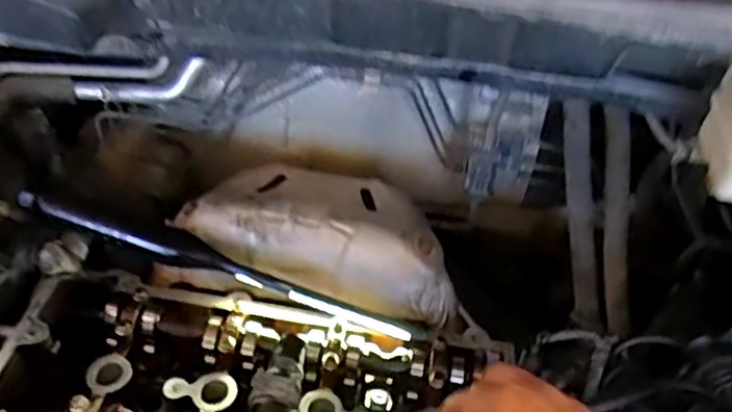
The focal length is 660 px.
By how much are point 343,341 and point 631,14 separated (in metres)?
0.365

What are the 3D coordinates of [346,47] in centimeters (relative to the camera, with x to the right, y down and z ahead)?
(-1.6, -12.8, 53.9)

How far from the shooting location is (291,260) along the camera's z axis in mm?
643

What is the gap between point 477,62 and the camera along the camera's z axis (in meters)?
0.530

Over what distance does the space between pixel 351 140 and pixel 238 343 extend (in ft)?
1.013

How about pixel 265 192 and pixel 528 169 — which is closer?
pixel 265 192

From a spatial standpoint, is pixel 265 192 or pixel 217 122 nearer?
pixel 265 192

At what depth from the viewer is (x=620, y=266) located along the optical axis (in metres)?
0.712

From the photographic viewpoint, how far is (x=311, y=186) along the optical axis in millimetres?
706

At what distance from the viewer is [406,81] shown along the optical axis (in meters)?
0.714

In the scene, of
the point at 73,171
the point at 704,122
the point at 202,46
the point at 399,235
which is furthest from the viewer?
the point at 73,171

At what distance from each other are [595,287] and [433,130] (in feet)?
0.815

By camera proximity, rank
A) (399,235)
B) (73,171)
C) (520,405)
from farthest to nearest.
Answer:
(73,171) > (399,235) > (520,405)

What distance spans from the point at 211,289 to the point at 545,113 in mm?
421

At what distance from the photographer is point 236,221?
634mm

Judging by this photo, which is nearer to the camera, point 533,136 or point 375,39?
point 375,39

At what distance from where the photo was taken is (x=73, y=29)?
493mm

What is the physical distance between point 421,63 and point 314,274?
0.230 meters

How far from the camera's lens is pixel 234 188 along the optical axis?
65.8 centimetres

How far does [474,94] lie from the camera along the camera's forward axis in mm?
767

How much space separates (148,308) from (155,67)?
0.265 metres

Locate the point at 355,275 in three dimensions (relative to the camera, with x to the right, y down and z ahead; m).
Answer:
(-0.010, 0.066, 0.636)

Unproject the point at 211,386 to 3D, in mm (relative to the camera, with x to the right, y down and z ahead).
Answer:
(-133, 156, 574)
